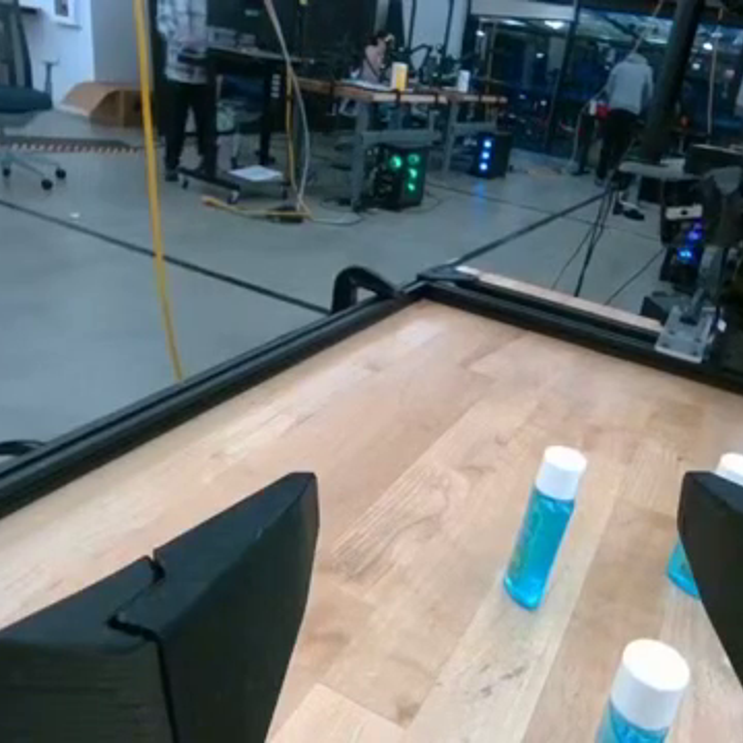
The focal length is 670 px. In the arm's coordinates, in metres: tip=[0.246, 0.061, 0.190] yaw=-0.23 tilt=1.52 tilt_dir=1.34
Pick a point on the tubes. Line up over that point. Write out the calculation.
Tubes: at (543, 525)
Going straight down, the gripper lands: below the image
Gap right in the image ≈ 0.069 m
Gap up in the image ≈ 0.205 m
Image right, in the arm's axes = (cos(yaw), sin(yaw)) = (cos(-0.23), sin(-0.23)) = (0.974, -0.228)
Image up, in the arm's axes = (-sin(yaw), cos(yaw)) = (0.228, 0.974)
Move = gap right × image right + gap up × image up = 0.069 × (0.974, -0.228) + 0.205 × (0.228, 0.974) = (0.114, 0.184) m
Goal = tip + move = (0.246, 0.061) + (0.114, 0.184) = (0.360, 0.245) m
Distance to move = √(0.114² + 0.184²) = 0.216 m
Lined up before moving (within 0.02 m)? 0.216 ≥ 0.02, so no
